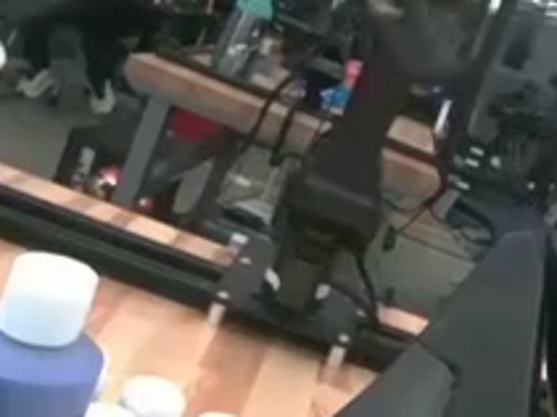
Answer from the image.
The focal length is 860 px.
camera-to-spot at [244, 336] distance ... 746 mm
sensor-to-spot at [35, 394] distance ... 320 mm
point-to-point distance the spot at [244, 336]–the spot at [228, 410] ... 127 mm
the spot at [30, 151] camera range ... 3660 mm
the spot at [376, 413] depth (from camera) ... 62 mm
direct distance the spot at [146, 96]–the spot at [30, 151] ... 1777 mm
